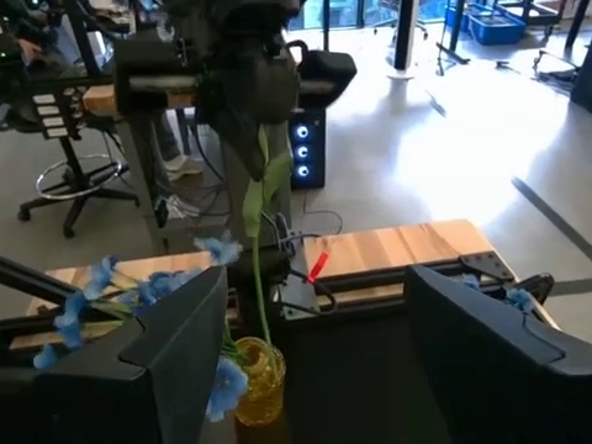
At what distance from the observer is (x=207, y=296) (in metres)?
0.084

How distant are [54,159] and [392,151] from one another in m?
2.286

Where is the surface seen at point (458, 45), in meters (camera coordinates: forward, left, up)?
(4.709, -1.907, 2.084)

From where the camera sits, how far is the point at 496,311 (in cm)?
7.8

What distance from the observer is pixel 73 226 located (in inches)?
81.41

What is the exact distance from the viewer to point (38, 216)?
7.053 feet

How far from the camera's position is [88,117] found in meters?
1.493

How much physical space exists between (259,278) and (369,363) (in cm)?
18.6

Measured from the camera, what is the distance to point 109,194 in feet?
6.937

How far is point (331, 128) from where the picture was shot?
119.19 inches

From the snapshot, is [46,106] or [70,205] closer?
[46,106]

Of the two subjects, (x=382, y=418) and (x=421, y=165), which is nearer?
(x=382, y=418)

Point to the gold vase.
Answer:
(254, 373)

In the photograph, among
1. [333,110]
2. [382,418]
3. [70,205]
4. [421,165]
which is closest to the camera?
[382,418]

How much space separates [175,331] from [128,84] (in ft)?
0.829

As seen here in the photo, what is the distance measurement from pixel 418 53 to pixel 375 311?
4.546m

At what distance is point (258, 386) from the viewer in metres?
0.422

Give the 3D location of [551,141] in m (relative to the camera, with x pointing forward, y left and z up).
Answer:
(2.754, -1.752, 0.553)
